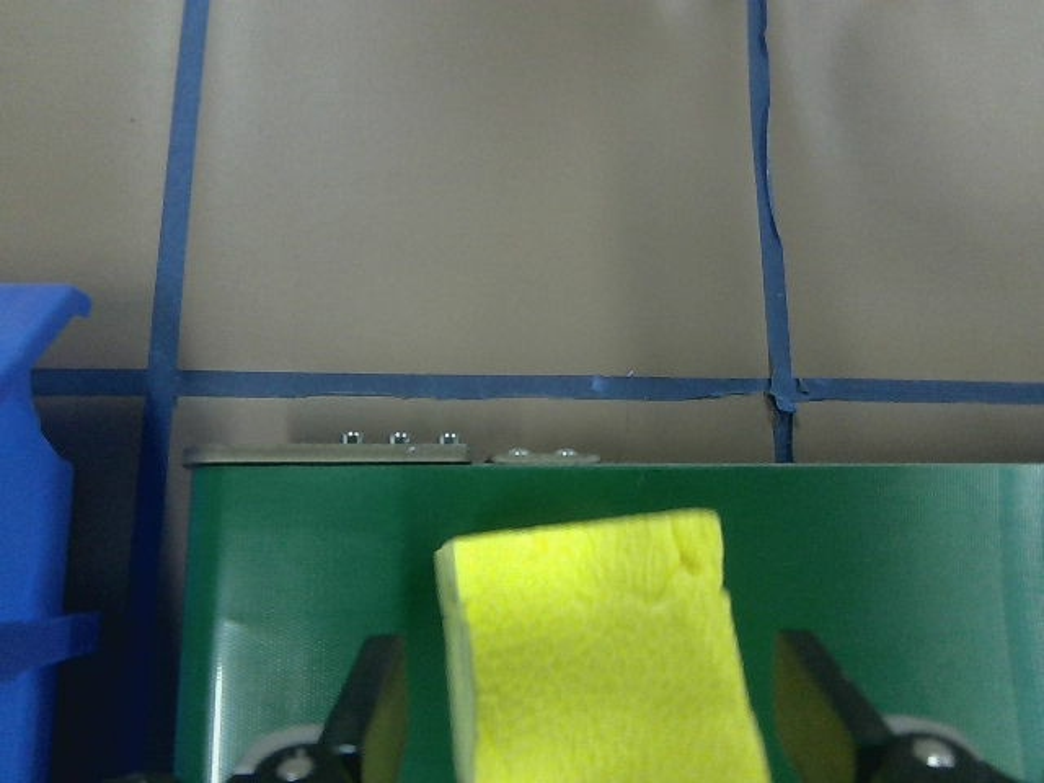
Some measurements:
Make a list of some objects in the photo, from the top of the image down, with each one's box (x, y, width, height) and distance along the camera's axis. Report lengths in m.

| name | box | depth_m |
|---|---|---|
| blue plastic bin | [0, 284, 96, 499] | 0.226 |
| green board | [176, 465, 868, 318] | 0.229 |

